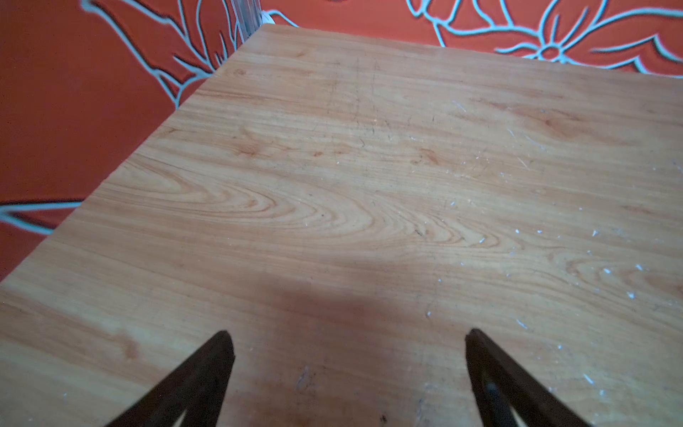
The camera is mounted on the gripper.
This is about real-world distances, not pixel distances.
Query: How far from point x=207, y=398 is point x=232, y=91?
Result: ~31.1 cm.
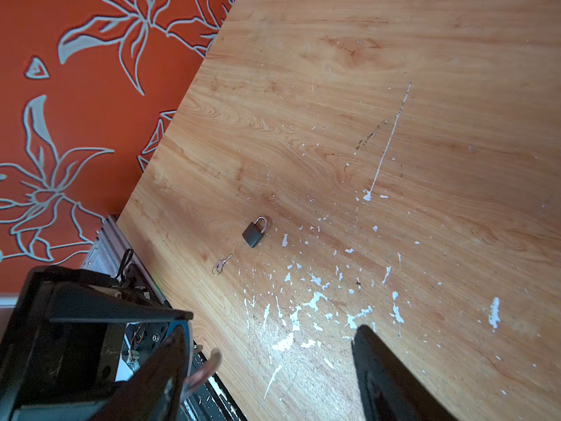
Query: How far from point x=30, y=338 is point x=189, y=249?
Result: ~35.4 cm.
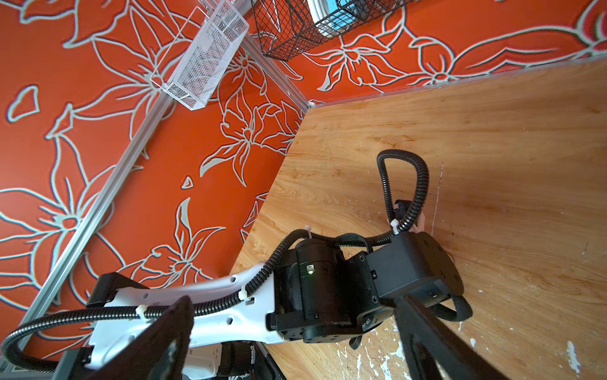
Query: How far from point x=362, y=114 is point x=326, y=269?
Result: ~55.0 cm.
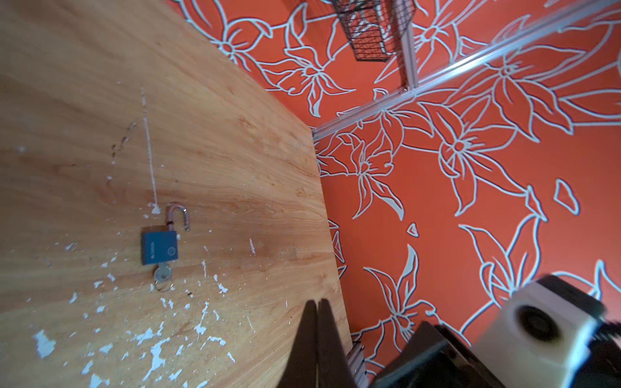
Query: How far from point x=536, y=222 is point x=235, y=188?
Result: ~74.1 cm.
